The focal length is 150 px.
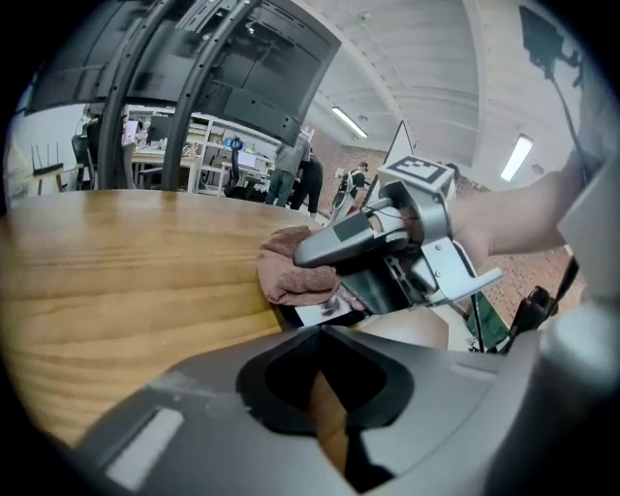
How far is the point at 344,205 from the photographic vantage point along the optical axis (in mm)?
3196

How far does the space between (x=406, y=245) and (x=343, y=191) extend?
3315 mm

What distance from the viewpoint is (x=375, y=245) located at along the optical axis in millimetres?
121

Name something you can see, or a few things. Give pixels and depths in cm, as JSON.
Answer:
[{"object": "cloth", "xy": [295, 271], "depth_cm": 12.9}]

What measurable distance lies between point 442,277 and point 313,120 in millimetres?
4343

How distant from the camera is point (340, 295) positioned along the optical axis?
0.171 meters

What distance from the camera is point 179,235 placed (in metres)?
0.168

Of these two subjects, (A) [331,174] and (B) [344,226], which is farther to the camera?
(A) [331,174]

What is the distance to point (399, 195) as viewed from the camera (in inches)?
4.72

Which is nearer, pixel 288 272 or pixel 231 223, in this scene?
pixel 288 272

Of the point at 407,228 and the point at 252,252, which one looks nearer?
the point at 407,228

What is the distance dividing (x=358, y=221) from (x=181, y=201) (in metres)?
0.391

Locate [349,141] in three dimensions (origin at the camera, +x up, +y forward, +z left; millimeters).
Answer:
(3169, 3533, -1011)

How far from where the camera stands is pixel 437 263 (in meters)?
0.092

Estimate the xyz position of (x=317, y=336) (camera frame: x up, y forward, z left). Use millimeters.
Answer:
(-61, 98, -2)

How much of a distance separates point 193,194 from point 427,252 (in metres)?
0.515

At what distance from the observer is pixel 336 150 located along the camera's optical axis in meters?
3.840

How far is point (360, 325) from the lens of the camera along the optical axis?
0.506 ft
